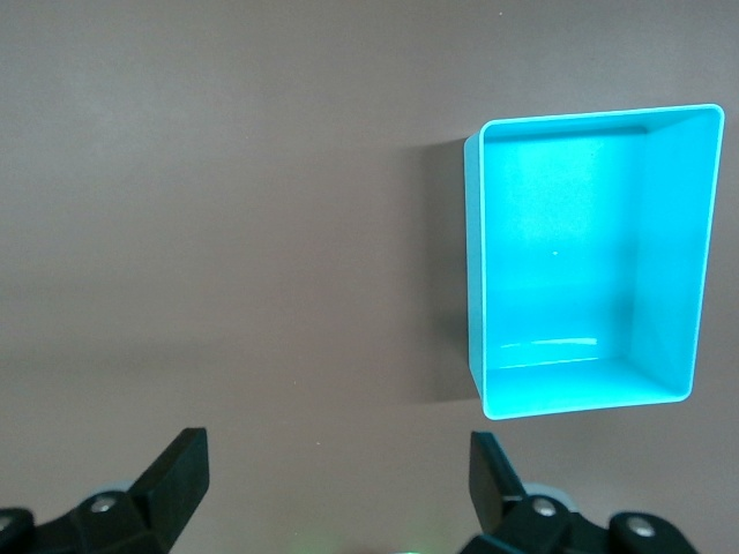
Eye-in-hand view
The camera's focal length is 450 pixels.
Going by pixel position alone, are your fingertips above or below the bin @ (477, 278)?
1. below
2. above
1. below
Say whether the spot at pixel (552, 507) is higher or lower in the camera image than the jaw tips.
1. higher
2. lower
2. lower
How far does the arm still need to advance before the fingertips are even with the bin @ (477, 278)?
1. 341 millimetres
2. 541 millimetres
1. 341 millimetres
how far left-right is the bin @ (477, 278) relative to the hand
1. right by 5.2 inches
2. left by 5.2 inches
1. right by 5.2 inches
